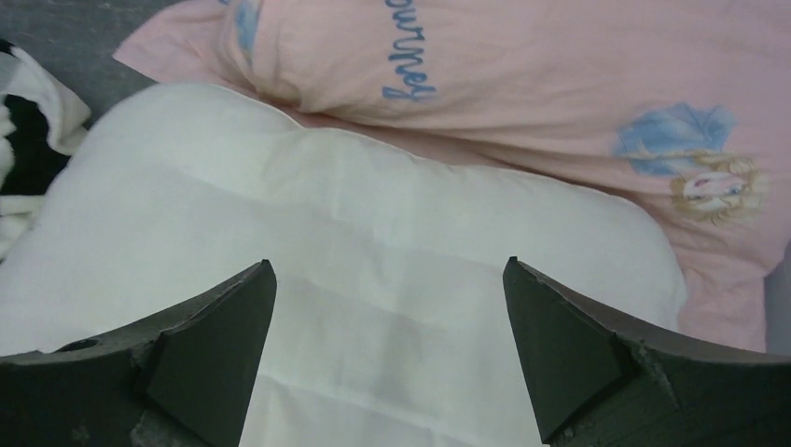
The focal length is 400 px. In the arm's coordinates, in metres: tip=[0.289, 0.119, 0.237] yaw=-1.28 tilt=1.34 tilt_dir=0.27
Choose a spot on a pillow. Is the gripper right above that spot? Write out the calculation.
Pillow: at (201, 188)
Where the gripper would land: (368, 334)
Offset right in the picture ≈ -0.125 m
Offset up in the picture ≈ 0.100 m
Picture right, in the arm's axes = (cos(yaw), sin(yaw)) = (cos(-1.28), sin(-1.28)) = (0.287, -0.958)
Picture up, in the arm's axes = (-sin(yaw), cos(yaw)) = (0.958, 0.287)
Move = offset right × picture right + offset up × picture up = -0.125 × (0.287, -0.958) + 0.100 × (0.958, 0.287) = (0.060, 0.148) m
New position = tip + move = (0.289, 0.119) + (0.060, 0.148) = (0.349, 0.267) m
Distance to move = √(0.060² + 0.148²) = 0.160 m
Lined up (within 0.02 m)? 0.160 ≥ 0.02, so no
